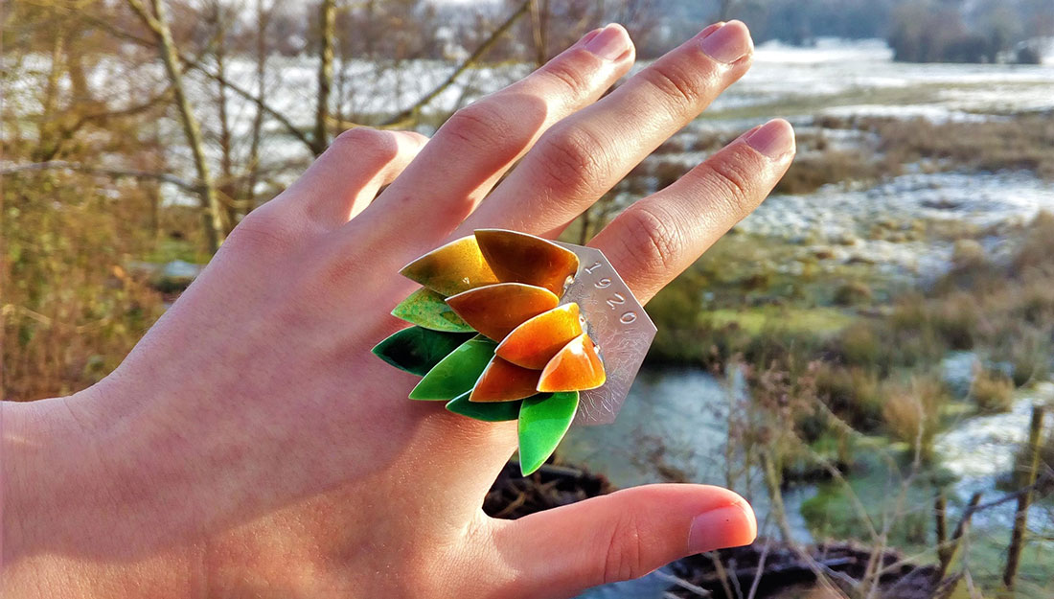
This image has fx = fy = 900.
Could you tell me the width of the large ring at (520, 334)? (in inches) Looks like 2.1in.
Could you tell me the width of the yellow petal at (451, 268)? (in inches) Looks like 0.4in.
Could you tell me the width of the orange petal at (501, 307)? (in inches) Looks like 0.5in.
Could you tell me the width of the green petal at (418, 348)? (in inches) Looks like 0.4in.
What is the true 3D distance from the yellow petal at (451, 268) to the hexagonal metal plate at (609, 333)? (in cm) approx 3.9cm
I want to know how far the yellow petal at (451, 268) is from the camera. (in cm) The yellow petal at (451, 268) sits about 19.5cm away.
